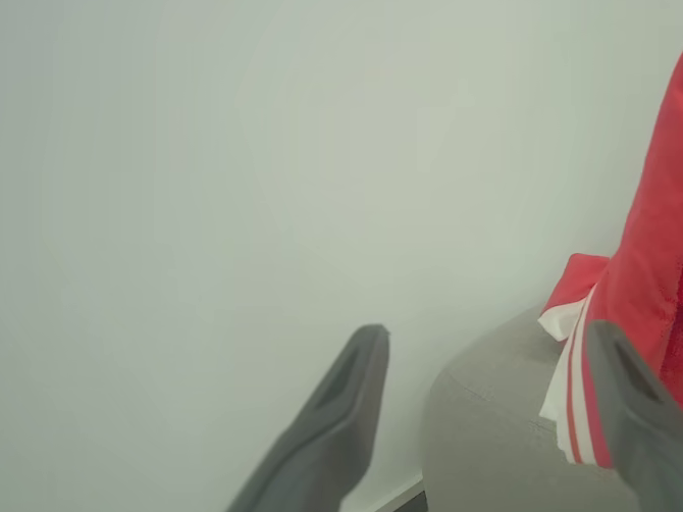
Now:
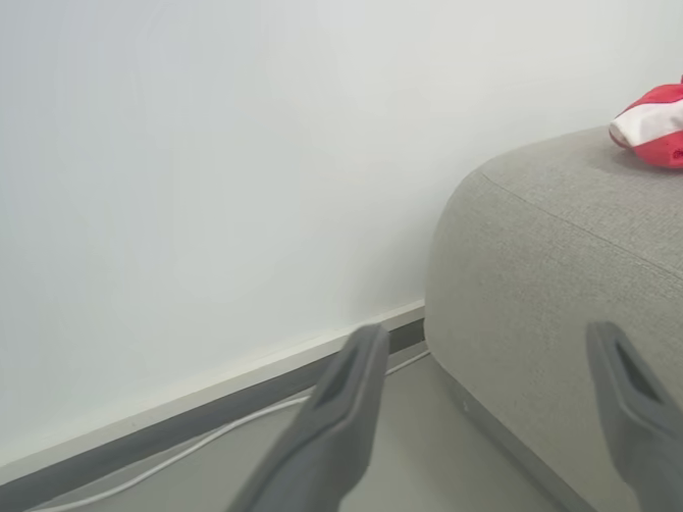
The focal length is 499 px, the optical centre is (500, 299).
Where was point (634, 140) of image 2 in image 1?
[557, 336]
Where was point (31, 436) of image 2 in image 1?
out of view
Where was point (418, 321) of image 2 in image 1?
[421, 494]
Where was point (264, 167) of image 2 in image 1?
[272, 401]
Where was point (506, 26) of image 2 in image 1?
[452, 241]
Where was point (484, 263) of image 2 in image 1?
[461, 454]
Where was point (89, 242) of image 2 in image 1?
[136, 497]
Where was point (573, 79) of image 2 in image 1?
[518, 259]
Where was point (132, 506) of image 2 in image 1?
out of view
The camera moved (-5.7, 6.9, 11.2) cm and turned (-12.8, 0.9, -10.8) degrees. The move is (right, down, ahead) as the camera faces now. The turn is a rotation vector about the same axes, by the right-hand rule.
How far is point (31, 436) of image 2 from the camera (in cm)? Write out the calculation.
Match in image 1: out of view, so can't triangulate
Estimated depth ≈ 48.4 cm
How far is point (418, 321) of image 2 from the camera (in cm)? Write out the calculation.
Match in image 1: (421, 494)
Lens distortion: small
Without the rotation = (421, 494) rotated by (12.8, -0.9, 10.8) degrees = (394, 357)
Disparity in y = 357 - 321 = 36 px
Pixels from centre = 357 - 299 = 58 px
Depth = (focal length · move down - pixels from centre · move ahead) / disparity = (499 · 6.9 - 58 · 11.2) / 36 = (3443.1 - 649.6) / 36 = 2793.5 / 36 = 77.6 cm
